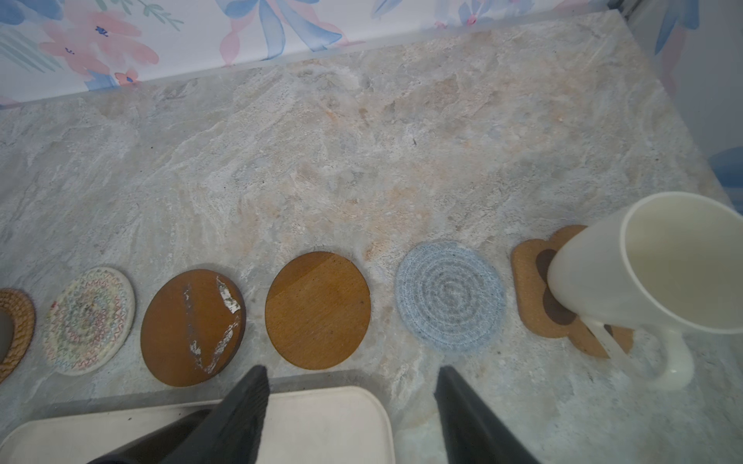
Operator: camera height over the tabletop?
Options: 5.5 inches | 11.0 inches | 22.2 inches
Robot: 11.0 inches
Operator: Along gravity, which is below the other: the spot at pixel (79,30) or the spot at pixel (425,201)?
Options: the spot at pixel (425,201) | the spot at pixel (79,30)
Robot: the spot at pixel (425,201)
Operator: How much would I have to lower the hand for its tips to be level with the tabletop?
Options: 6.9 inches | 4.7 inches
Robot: 6.9 inches
